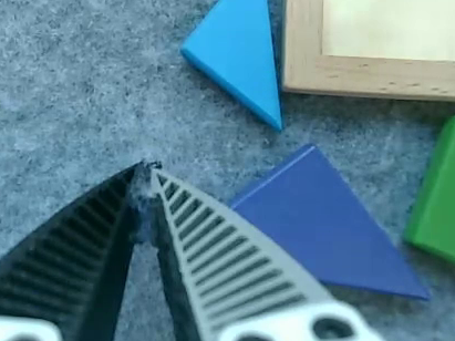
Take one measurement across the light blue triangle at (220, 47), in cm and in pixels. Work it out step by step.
Real span ≈ 2.3 cm
Endpoints: (181, 51), (273, 42)
Span in pixels = √((273 - 181)² + (51 - 42)²) = 92 px
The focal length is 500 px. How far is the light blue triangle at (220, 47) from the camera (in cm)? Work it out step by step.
Distance from the camera = focal length · real span / span in pixels = 500 · 2.3 / 92 = 12.5 cm
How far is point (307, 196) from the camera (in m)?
0.12
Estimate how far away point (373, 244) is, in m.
0.12
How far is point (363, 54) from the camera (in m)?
0.13
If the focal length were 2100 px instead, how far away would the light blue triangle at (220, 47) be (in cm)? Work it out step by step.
Distance from the camera = focal length · real span / span in pixels = 2100 · 2.3 / 92 = 52.5 cm
